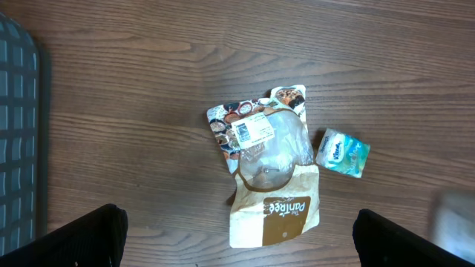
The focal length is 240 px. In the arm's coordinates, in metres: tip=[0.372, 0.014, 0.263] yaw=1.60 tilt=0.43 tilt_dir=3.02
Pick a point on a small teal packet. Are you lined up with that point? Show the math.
Small teal packet: pixel (342, 156)
Where the gripper would land: (226, 152)
Offset right in the picture ~ 0.159 m
Offset up in the picture ~ -0.005 m
Picture right, in the arm's axes = (cos(yaw), sin(yaw)) = (cos(1.60), sin(1.60)) = (-0.029, 1.000)
Picture up, in the arm's axes = (-sin(yaw), cos(yaw)) = (-1.000, -0.029)
Move = offset right * picture right + offset up * picture up = 0.159 * (-0.029, 1.000) + (-0.005) * (-1.000, -0.029) = (0.000, 0.159) m
Target = tip + move = (0.372, 0.014) + (0.000, 0.159) = (0.372, 0.173) m
Length of the move = sqrt(0.000**2 + 0.159**2) = 0.159 m
Lined up (within 0.02 m)? 0.159 >= 0.02, so no
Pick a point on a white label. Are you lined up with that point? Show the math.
White label: pixel (253, 129)
Where the gripper would land: (226, 152)
Offset right in the picture ~ 0.034 m
Offset up in the picture ~ 0.032 m
Picture right, in the arm's axes = (cos(yaw), sin(yaw)) = (cos(1.60), sin(1.60)) = (-0.029, 1.000)
Picture up, in the arm's axes = (-sin(yaw), cos(yaw)) = (-1.000, -0.029)
Move = offset right * picture right + offset up * picture up = 0.034 * (-0.029, 1.000) + 0.032 * (-1.000, -0.029) = (-0.033, 0.033) m
Target = tip + move = (0.372, 0.014) + (-0.033, 0.033) = (0.339, 0.047) m
Length of the move = sqrt((-0.033)**2 + 0.033**2) = 0.047 m
Lined up (within 0.02 m)? 0.047 >= 0.02, so no
